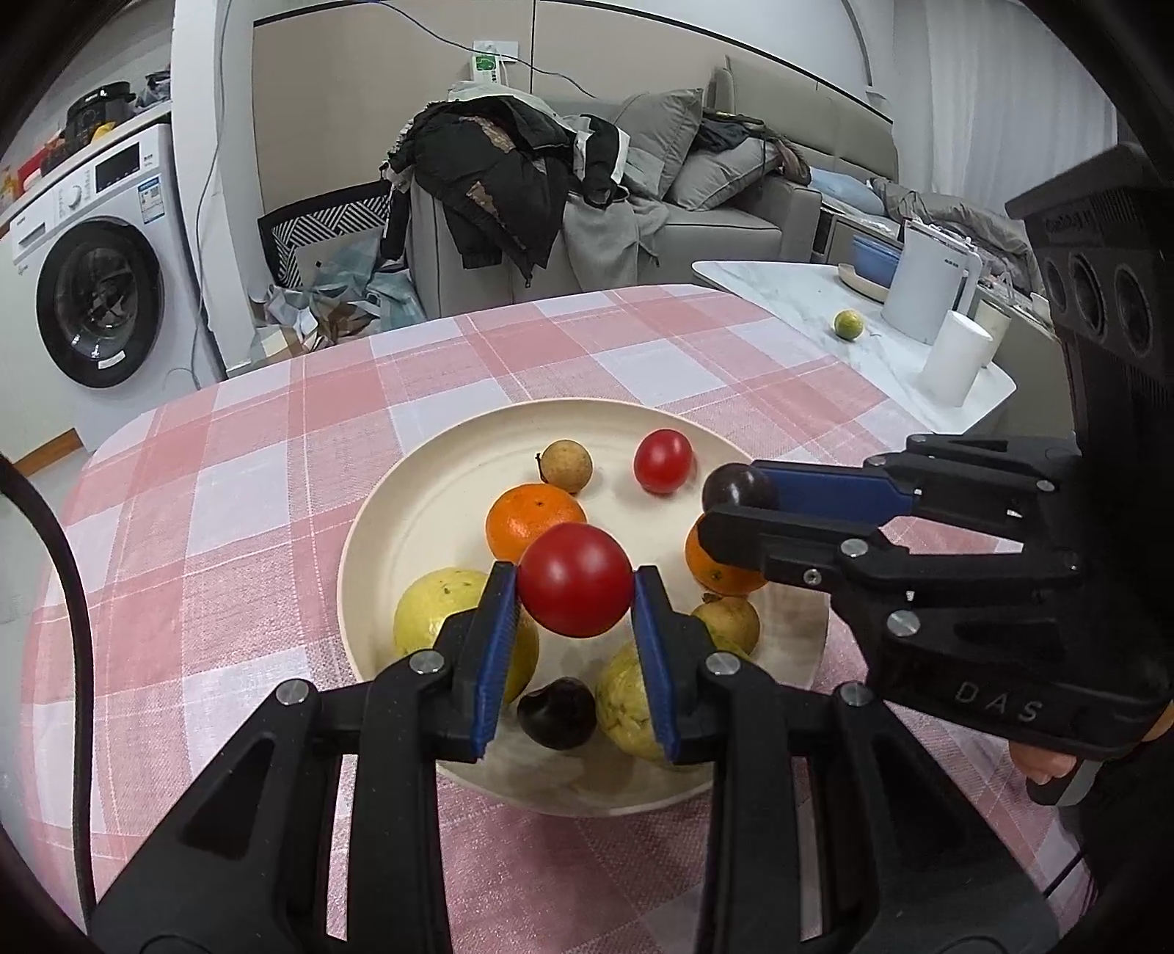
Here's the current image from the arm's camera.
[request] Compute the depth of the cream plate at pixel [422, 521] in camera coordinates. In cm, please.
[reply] 19.6 cm
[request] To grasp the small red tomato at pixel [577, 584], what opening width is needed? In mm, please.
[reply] 28 mm
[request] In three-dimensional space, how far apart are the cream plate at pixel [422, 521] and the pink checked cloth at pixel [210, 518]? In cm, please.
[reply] 14.0 cm
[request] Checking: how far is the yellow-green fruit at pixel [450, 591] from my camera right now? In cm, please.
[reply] 12.8 cm
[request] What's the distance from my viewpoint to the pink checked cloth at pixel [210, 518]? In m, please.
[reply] 0.196 m
